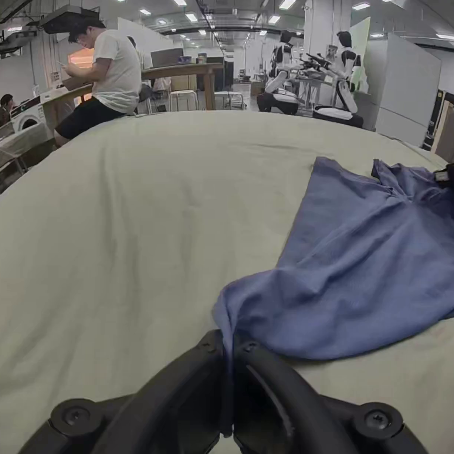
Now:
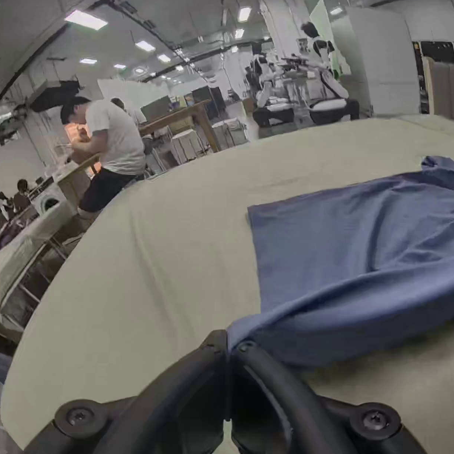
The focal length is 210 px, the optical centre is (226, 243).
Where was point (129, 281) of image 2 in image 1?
[82, 195]
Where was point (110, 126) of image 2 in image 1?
[116, 57]
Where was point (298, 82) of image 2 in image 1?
[312, 82]
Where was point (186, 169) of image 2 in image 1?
[177, 115]
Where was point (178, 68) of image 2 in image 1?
[201, 31]
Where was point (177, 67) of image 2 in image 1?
[200, 30]
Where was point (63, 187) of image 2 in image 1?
[47, 109]
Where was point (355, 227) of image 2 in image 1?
[345, 198]
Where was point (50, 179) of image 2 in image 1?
[37, 98]
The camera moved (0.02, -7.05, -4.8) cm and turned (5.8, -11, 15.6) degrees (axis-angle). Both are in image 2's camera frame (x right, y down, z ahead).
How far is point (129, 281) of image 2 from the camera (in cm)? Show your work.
Match in image 1: (82, 195)
Lens distortion: too large to triangulate
Depth by eye ≈ 42.0 cm
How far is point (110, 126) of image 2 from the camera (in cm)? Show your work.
Match in image 1: (116, 57)
Lens distortion: too large to triangulate
Depth by eye ≈ 111.5 cm
